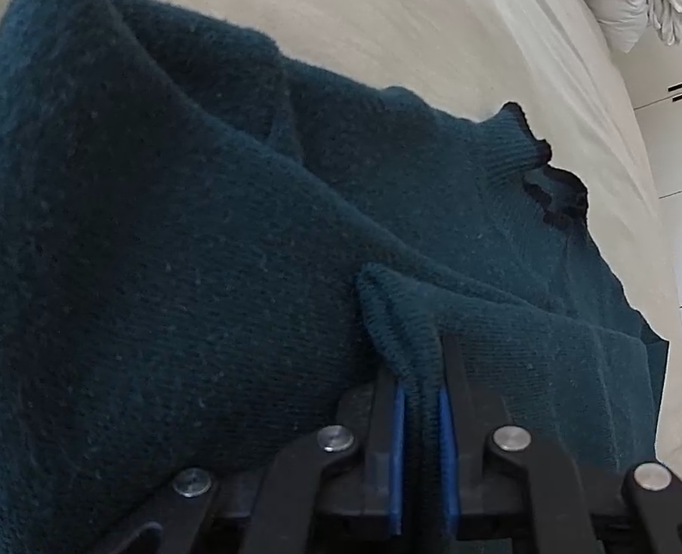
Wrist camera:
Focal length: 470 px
Measured in 3D, the distance from the spot at (532, 439) to the spot at (654, 140) is 213.6 centimeters.
The camera sees the spot at (654, 140) at a depth of 162.4 centimeters.
The estimated distance from the spot at (217, 101) to the spot at (442, 420) is 7.9 centimeters.
distance from the spot at (93, 55) to the spot at (441, 72) is roughly 16.5 centimeters
The estimated depth of the spot at (532, 439) from the camera is 7.5 centimeters.
In this image, the depth of the spot at (217, 101) is roughly 8.8 centimeters.
From the lens, the spot at (441, 72) is about 18.9 centimeters away.
Of the spot at (93, 55) and the spot at (442, 420), the more remote from the camera is the spot at (442, 420).
